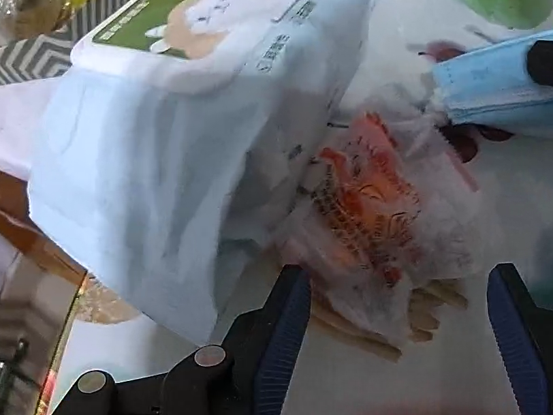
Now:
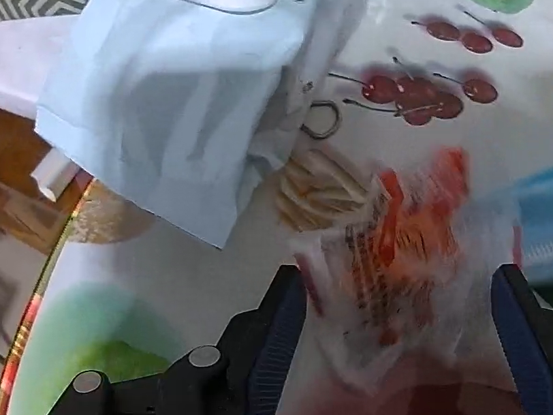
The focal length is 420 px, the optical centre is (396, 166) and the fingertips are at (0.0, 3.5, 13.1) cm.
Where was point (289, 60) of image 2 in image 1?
[254, 143]
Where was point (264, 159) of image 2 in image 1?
[249, 240]
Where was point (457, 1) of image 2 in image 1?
[469, 21]
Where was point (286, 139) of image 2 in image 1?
[276, 211]
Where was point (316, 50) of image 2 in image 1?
[297, 114]
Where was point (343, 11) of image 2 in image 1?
[327, 62]
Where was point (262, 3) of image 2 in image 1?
[221, 79]
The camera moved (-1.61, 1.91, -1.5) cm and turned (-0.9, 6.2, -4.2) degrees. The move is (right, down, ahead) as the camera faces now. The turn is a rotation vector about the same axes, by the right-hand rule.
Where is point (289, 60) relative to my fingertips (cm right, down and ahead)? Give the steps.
In image 1: (254, 143)
Lens distortion: small
With the camera's turn undone = (254, 143) rotated by (0.9, -6.2, 4.2) degrees = (204, 123)
Shift in x = 204 - 289 = -85 px
Pixels from centre = 204 - 396 = -192 px
Depth = (focal length * move right - pixels from centre * move ahead) / shift = (420 * (-1.61) - (-192) * (-1.5)) / (-85) = (-676.2 - 288) / (-85) = -964.2 / (-85) = 11.3 cm
Right of the camera: about -3.0 cm
Down from the camera: about -3.0 cm
From the fingertips = (right, down, depth) - fingertips = (-3.0, -3.0, 11.3) - (0.0, 3.5, 13.1) = (-3.0, -6.5, -1.8) cm
Between the fingers? no
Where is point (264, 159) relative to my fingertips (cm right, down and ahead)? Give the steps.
In image 1: (249, 240)
Lens distortion: small
With the camera's turn undone = (249, 240) rotated by (0.9, -6.2, 4.2) degrees = (191, 223)
Shift in x = 191 - 264 = -73 px
Pixels from centre = 191 - 396 = -205 px
Depth = (focal length * move right - pixels from centre * move ahead) / shift = (420 * (-1.61) - (-205) * (-1.5)) / (-73) = (-676.2 - 307.5) / (-73) = -983.7 / (-73) = 13.5 cm
Right of the camera: about -4.4 cm
Down from the camera: about -0.2 cm
From the fingertips = (right, down, depth) - fingertips = (-4.4, -0.2, 13.5) - (0.0, 3.5, 13.1) = (-4.4, -3.7, 0.4) cm
Between the fingers? no
